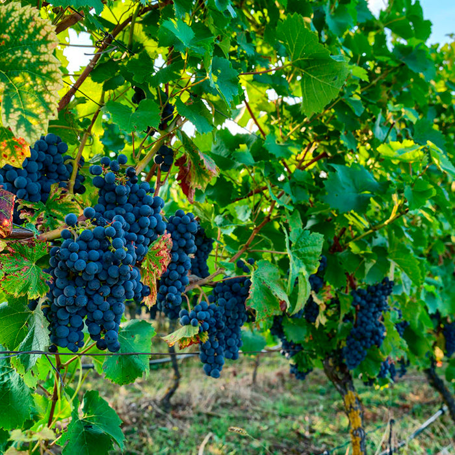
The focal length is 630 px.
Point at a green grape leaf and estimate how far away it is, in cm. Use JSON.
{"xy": [311, 64], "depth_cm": 89.9}
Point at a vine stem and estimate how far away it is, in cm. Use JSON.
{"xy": [97, 56], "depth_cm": 79.3}
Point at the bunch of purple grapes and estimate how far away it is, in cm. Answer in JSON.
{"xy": [367, 322], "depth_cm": 125.9}
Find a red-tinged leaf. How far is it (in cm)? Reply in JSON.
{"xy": [156, 265], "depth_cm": 76.6}
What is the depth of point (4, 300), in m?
0.731
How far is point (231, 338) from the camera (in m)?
0.933
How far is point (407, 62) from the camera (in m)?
1.264
